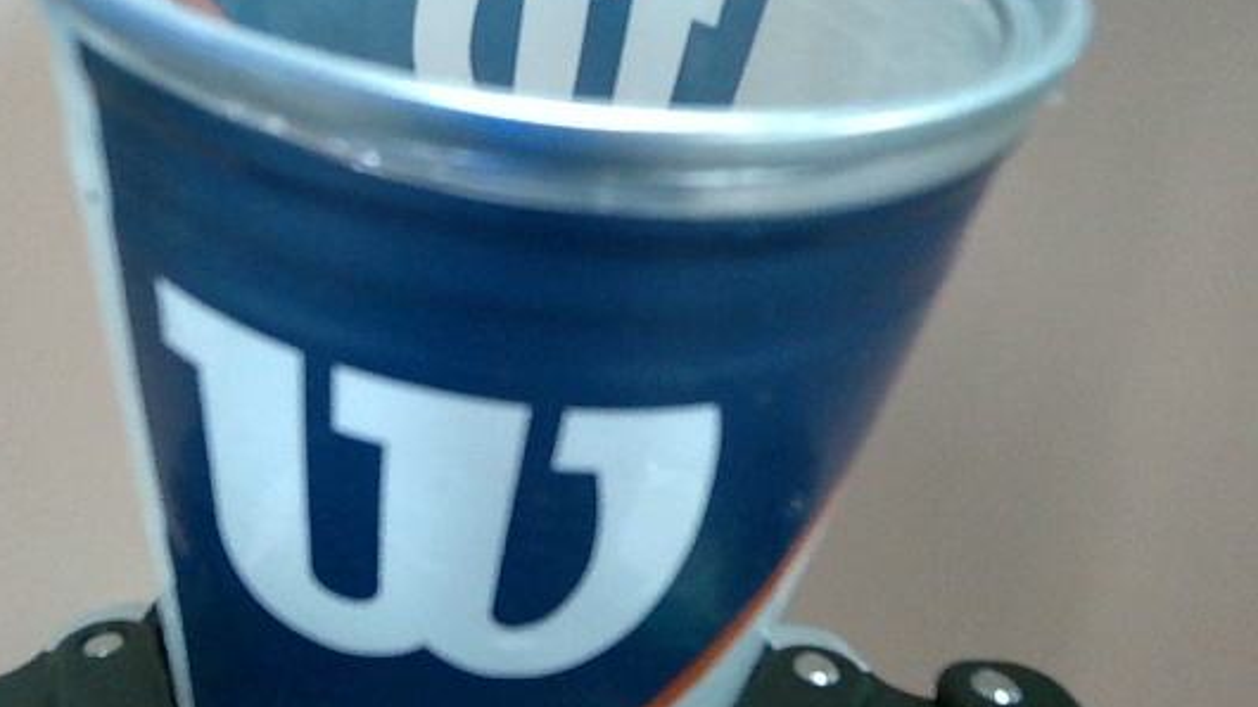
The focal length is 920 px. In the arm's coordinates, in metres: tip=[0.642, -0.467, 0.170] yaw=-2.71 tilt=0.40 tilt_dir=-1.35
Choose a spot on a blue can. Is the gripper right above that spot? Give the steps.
Blue can: pixel (530, 352)
Where the gripper would land: (455, 590)
Error right in the image: about 0.004 m
Error up in the image: about 0.023 m
Image right, in the arm's axes = (cos(yaw), sin(yaw)) = (cos(-2.71), sin(-2.71)) = (-0.908, -0.418)
Image up, in the arm's axes = (-sin(yaw), cos(yaw)) = (0.418, -0.908)
Move = error right * image right + error up * image up = 0.004 * (-0.908, -0.418) + 0.023 * (0.418, -0.908) = (0.006, -0.023) m
Target = tip + move = (0.642, -0.467) + (0.006, -0.023) = (0.648, -0.490) m
Length of the move = sqrt(0.006^2 + (-0.023)^2) = 0.024 m
Lined up (within 0.02 m)? 0.024 >= 0.02, so no
